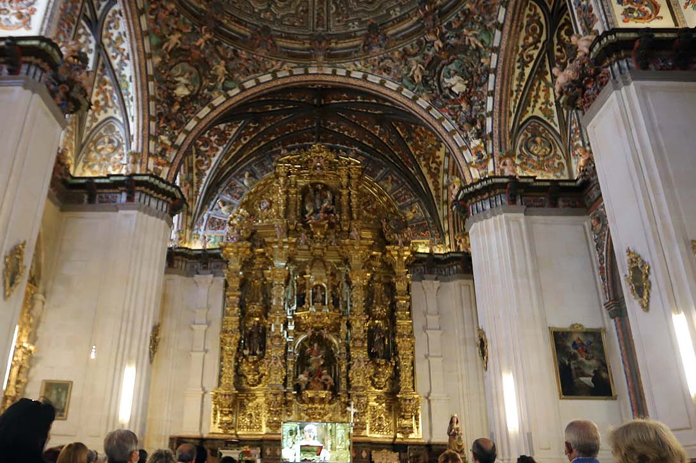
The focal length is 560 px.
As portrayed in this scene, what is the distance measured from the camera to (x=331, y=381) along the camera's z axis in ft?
58.6

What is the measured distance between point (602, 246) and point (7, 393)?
12.9 m

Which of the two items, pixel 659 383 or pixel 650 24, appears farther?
pixel 650 24

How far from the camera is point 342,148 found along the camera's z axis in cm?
2085

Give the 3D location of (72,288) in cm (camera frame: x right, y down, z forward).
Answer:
(-630, 130, 1207)

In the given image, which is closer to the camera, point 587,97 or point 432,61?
point 587,97

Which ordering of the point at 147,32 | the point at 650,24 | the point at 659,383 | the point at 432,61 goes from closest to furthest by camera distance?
the point at 659,383 < the point at 650,24 < the point at 147,32 < the point at 432,61

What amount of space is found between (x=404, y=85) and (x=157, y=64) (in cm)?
666

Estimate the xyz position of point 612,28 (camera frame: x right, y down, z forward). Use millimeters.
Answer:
(3913, -3026, 9240)

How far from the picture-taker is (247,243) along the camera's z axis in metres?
18.9

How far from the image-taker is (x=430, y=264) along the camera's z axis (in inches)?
774

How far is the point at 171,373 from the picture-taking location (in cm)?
1711

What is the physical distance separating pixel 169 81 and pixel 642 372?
479 inches

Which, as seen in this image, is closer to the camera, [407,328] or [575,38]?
[575,38]

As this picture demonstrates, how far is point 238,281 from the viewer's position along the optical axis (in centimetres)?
1848

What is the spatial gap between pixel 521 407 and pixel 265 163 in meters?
12.5

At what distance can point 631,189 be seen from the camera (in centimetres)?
855

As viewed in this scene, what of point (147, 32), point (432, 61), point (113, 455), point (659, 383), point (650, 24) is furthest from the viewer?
point (432, 61)

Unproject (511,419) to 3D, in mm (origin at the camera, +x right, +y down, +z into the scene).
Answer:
(3320, 3906, 11877)

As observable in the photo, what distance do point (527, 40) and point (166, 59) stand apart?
8.77 metres

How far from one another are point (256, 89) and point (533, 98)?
7175 mm

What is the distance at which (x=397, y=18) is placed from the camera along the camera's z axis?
16.1 metres

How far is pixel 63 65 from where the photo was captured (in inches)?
345
